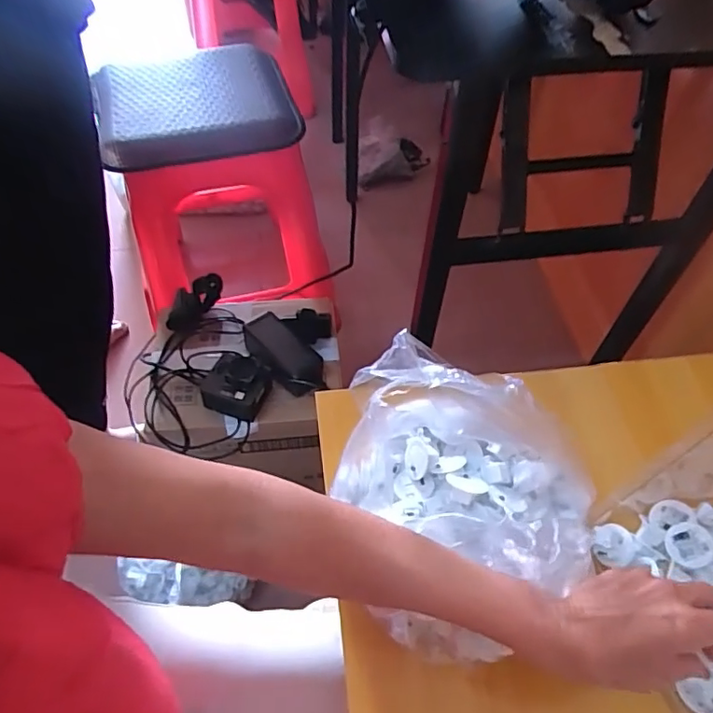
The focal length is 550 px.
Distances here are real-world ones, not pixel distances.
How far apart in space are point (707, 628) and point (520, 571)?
0.368 ft

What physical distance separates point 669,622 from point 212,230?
139.7 cm

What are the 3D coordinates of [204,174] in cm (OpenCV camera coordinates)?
(-25.4, -30.4, 92.4)

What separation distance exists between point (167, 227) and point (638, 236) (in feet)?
2.622

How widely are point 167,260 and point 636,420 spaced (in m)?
0.894

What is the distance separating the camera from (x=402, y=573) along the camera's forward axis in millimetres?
340

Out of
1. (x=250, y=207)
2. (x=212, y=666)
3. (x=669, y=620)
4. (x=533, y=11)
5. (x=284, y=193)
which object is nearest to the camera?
(x=669, y=620)

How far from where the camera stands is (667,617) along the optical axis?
12.78 inches

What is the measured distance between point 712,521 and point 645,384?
0.152 m

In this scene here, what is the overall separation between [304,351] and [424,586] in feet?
1.718

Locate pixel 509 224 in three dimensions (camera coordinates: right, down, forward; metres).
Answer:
(0.190, -0.165, 0.687)

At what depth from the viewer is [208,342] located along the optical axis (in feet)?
2.840

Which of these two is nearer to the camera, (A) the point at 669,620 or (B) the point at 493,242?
(A) the point at 669,620

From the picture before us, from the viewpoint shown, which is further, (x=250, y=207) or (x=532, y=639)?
(x=250, y=207)

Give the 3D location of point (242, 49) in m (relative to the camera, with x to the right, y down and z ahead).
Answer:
(-0.209, -0.561, 1.009)

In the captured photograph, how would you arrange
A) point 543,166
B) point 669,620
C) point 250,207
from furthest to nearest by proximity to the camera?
point 250,207 → point 543,166 → point 669,620

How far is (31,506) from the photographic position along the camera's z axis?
0.751 feet

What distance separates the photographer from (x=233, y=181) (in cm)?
94.7

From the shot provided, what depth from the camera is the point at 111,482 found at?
0.275 meters

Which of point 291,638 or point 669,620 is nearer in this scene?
point 669,620

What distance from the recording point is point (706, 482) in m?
0.484

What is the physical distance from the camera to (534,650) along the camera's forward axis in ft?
1.107

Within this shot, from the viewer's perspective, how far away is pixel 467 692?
486 millimetres
